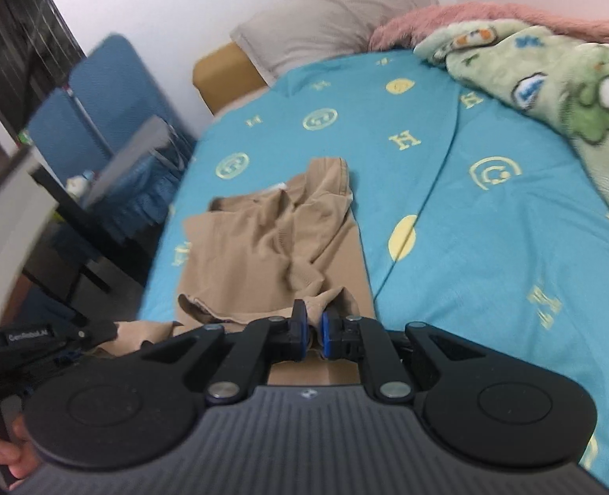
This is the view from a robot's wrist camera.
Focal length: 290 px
Pixel 86,290 lies at roughly 134.2 cm from the camera.
Along the camera's viewing axis, pixel 540,197 is 27.4 cm out.
The distance between the lens and pixel 376,349 is 7.8 cm.
The camera sees pixel 118,25 at a depth of 74.9 cm.
Pixel 357,260 appears at a camera distance of 30.2 cm.
Between pixel 540,197 and pixel 340,177, the distance is 26.2 cm.
The distance from the camera to pixel 127,67 comes out to 87.6 cm.
